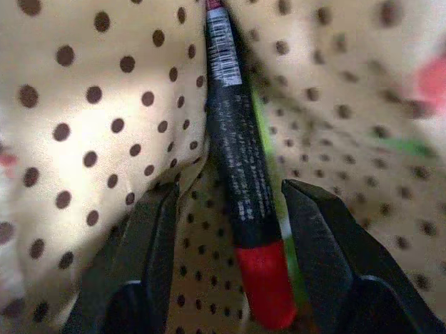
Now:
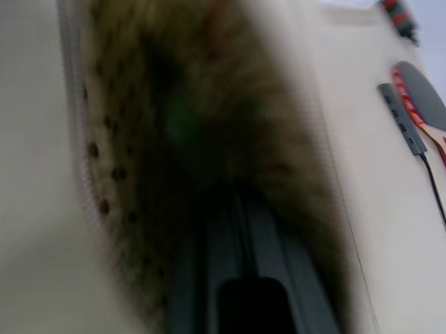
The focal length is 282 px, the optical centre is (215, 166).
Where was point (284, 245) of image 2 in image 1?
on the gripper
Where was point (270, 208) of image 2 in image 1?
on the gripper
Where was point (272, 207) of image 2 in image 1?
on the gripper
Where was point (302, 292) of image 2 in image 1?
on the gripper
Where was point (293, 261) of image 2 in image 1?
on the gripper
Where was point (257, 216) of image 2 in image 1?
on the gripper
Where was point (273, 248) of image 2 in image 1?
on the gripper
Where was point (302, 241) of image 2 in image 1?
on the gripper
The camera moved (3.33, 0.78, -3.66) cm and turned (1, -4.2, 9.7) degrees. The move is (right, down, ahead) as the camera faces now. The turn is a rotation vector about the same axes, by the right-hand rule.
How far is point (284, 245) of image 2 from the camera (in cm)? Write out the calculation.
Same point in image 1: it moves with the camera, so can't triangulate
Estimated depth ≈ 6.3 cm
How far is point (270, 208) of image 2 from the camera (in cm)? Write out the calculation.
Same point in image 1: it moves with the camera, so can't triangulate
Estimated depth ≈ 7.2 cm
